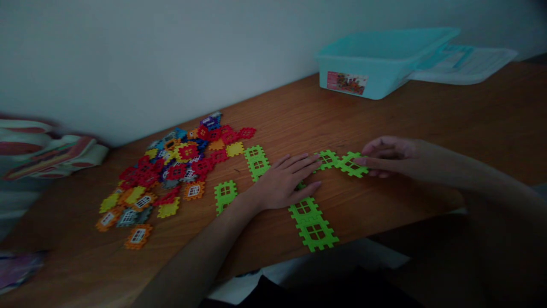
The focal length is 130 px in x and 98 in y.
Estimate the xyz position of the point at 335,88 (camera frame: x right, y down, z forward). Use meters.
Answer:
(0.202, -0.247, 0.405)

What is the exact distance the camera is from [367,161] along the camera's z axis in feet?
0.698

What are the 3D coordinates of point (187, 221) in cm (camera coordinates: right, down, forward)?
(-17.5, 20.4, 28.3)

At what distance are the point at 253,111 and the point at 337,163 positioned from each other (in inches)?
14.39

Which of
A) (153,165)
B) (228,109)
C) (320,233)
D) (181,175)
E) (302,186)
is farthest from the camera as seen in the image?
(228,109)

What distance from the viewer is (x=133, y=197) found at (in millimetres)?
347

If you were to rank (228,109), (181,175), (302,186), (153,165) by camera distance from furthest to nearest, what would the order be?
(228,109), (153,165), (181,175), (302,186)

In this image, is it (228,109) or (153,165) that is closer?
(153,165)

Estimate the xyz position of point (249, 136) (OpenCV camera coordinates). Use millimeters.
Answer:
(-59, -54, 395)

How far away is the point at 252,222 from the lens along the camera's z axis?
24.2 centimetres

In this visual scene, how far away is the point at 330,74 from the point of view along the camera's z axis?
375 mm

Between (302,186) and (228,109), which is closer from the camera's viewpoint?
(302,186)

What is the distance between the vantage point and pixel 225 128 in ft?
1.442

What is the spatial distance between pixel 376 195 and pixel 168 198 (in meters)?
0.445

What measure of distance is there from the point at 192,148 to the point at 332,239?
0.416 m

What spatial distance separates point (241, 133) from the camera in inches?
16.08

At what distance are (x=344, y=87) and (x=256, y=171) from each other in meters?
0.394

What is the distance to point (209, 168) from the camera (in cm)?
35.2

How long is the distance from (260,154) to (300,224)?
0.204m

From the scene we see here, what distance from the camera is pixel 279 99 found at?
48.2 centimetres

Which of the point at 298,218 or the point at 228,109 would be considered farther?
the point at 228,109

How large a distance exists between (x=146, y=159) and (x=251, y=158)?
0.372 metres

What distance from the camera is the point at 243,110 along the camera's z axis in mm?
501
